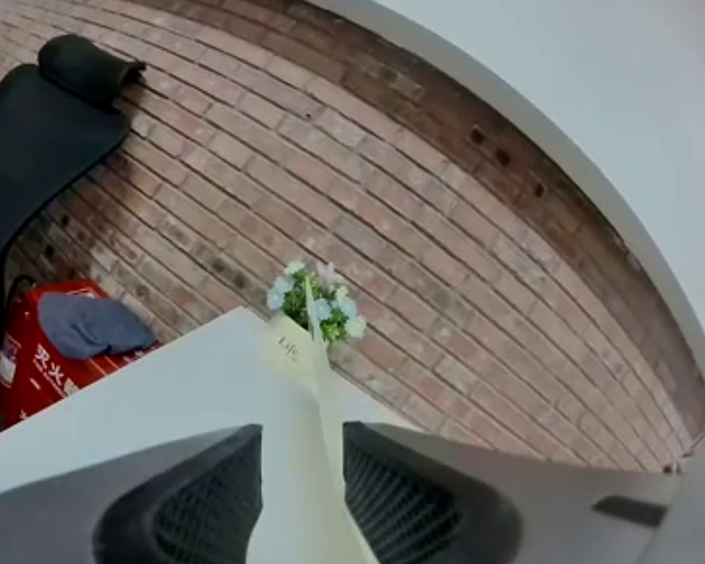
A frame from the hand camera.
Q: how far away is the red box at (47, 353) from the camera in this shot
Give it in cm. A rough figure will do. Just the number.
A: 42
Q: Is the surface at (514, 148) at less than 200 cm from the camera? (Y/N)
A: Y
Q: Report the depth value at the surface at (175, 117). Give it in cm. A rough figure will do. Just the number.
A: 59
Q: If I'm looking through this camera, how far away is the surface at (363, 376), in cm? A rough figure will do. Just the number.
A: 67
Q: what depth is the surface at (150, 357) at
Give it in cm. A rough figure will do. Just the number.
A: 29
